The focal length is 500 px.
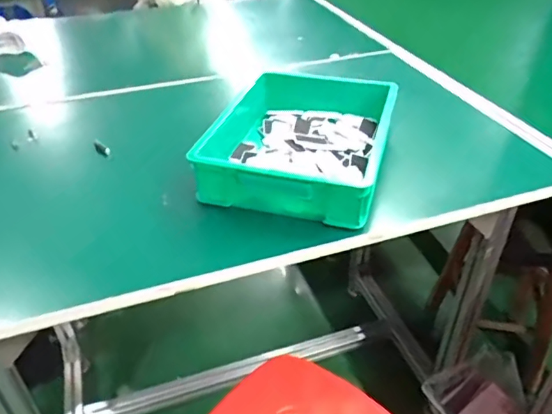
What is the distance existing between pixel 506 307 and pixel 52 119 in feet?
3.754

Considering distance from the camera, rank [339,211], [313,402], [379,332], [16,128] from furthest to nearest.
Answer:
[379,332], [16,128], [313,402], [339,211]

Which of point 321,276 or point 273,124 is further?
point 321,276

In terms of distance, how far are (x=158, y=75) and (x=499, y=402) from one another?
1666 mm

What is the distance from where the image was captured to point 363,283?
142.7 centimetres

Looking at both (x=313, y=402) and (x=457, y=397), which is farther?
(x=457, y=397)

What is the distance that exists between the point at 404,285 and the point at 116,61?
1501mm

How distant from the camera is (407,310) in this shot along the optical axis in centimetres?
160.3

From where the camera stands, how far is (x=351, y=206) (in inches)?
26.18

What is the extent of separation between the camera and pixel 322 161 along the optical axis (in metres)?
0.769

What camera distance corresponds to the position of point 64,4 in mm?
2035

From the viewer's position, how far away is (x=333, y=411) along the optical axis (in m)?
0.760

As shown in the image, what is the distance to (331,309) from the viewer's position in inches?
59.02

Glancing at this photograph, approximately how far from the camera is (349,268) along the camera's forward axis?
1459 mm

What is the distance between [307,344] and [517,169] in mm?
689

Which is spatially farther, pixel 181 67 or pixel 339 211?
pixel 181 67

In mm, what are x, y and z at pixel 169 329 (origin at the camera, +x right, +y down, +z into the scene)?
(-308, 356, 1453)

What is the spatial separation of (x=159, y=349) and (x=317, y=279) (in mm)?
498

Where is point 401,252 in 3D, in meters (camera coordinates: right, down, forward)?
(0.393, 0.141, 1.572)

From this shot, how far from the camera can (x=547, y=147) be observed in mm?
845

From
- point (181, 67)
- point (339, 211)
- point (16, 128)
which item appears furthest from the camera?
point (181, 67)

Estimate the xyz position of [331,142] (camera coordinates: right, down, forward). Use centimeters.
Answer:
(9.2, -10.5, 82.4)

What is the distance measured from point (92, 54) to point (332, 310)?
5.034 ft
